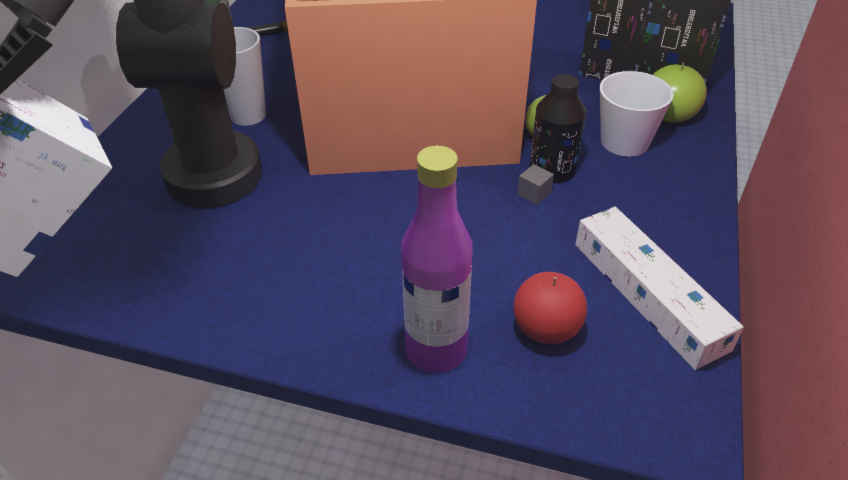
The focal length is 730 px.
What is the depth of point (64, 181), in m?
0.436
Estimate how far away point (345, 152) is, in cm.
88.0
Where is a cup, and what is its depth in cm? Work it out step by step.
Pixel: (630, 123)
Edge pixels: (636, 72), (636, 155)
Size in the image = 155 - 72 = 83 px
Physical size ≈ 10.6 cm
Distance from the camera = focal length · physical size / size in the image = 730 · 10.6 / 83 = 93.2 cm
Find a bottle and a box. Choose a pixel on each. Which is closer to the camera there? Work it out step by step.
Bottle: pixel (559, 129), depth ≈ 82.8 cm
Box: pixel (658, 288), depth ≈ 71.0 cm
Compare the depths: 71.0 < 82.8
Closer: box
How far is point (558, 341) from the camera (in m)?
0.686
